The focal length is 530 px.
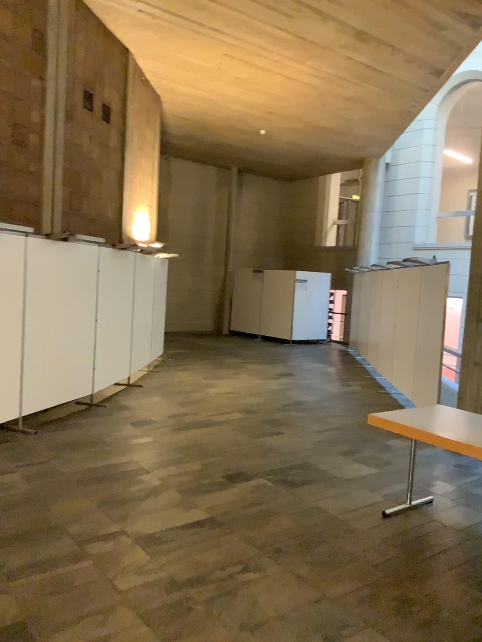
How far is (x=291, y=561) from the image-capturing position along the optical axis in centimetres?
310

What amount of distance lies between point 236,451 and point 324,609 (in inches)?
90.9

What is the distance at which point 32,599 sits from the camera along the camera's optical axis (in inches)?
103

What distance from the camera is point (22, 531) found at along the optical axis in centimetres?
327

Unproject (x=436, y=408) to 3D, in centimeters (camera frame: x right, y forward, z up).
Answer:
(152, 412, -73)

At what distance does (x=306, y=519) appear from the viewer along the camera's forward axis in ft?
12.0

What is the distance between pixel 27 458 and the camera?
4.44 m

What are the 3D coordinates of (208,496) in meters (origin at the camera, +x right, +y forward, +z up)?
(-0.23, 3.93, -1.35)

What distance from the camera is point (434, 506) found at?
4.00 m

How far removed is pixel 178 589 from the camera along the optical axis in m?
2.77

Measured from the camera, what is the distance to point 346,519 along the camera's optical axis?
12.1ft

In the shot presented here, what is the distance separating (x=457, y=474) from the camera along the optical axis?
15.2ft

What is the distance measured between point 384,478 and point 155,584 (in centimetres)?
232

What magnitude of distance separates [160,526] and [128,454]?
1376 millimetres

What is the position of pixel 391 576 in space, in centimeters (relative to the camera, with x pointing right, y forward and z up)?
(86, 300, -148)
